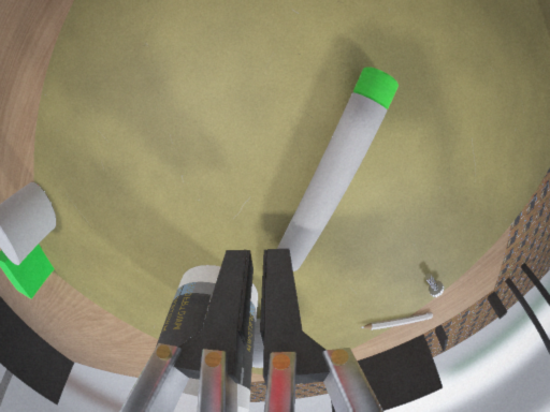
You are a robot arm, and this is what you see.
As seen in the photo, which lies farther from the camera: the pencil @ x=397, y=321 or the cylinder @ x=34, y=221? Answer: pencil
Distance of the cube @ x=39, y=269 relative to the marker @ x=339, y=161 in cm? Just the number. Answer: 31.6
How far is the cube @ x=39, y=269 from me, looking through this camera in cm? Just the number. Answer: 13.9
